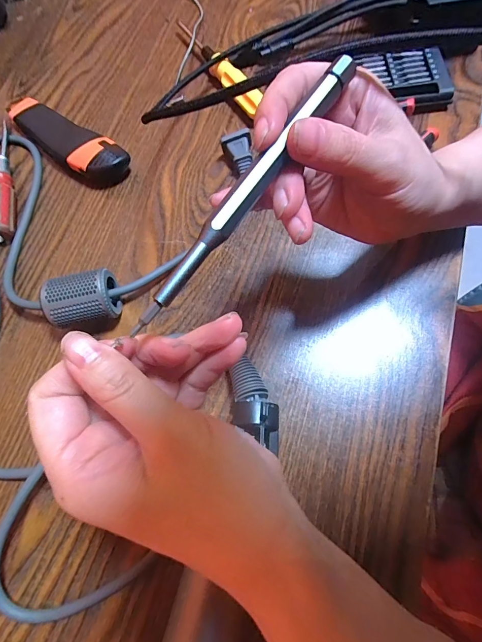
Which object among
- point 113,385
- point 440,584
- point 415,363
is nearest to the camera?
point 113,385

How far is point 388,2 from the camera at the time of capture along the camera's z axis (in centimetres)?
31.8

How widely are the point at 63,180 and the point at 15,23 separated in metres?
0.241

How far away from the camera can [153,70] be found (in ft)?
1.193

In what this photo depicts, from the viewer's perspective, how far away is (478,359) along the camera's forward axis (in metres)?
0.397

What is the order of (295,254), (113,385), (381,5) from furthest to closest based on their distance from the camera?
(381,5)
(295,254)
(113,385)

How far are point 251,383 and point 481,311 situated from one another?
34.8 centimetres

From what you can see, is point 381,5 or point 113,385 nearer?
point 113,385

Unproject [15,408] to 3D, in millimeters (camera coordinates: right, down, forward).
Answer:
(-165, 64, 264)

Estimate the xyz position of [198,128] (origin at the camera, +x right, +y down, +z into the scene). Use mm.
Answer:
(-40, -183, 336)

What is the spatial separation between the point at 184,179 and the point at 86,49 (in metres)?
0.210

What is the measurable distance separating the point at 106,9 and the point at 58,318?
1.249 ft

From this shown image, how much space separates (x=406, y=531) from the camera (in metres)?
0.227

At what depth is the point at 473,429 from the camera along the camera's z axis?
382mm

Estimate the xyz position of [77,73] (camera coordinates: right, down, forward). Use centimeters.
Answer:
(-17.2, -26.0, 37.1)

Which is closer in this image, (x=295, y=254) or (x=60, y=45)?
(x=295, y=254)

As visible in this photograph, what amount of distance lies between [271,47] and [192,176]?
0.499 ft

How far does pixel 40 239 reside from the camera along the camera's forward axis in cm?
30.9

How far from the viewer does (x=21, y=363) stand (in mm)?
275

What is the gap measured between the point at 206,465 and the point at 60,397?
0.059m

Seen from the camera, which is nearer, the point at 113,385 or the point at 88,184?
the point at 113,385

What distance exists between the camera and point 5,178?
0.311 m

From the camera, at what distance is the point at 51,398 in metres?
0.130
